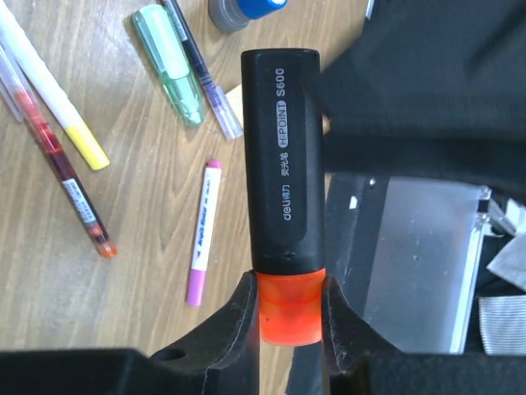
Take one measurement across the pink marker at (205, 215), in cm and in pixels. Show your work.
Real size ≈ 12.5 cm
Opposite edges: (193, 305), (214, 159)
Size in pixels = √((214 − 193)² + (305 − 159)²) = 148 px
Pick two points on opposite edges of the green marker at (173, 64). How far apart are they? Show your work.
Real size ≈ 2.5 cm
Opposite edges: (156, 72), (187, 59)
Size in pixels = √((187 − 156)² + (72 − 59)²) = 34 px
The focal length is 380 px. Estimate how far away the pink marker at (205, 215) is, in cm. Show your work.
Depth = focal length × real size / size in pixels = 380 × 12.5 / 148 = 32.1 cm
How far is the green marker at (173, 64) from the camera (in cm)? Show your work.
Depth = focal length × real size / size in pixels = 380 × 2.5 / 34 = 27.9 cm
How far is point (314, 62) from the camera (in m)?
0.116
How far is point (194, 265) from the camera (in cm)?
31.7
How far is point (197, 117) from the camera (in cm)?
30.1
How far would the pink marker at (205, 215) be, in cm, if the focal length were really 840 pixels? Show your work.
Depth = focal length × real size / size in pixels = 840 × 12.5 / 148 = 70.9 cm
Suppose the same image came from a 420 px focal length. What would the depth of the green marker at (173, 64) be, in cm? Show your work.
Depth = focal length × real size / size in pixels = 420 × 2.5 / 34 = 30.9 cm
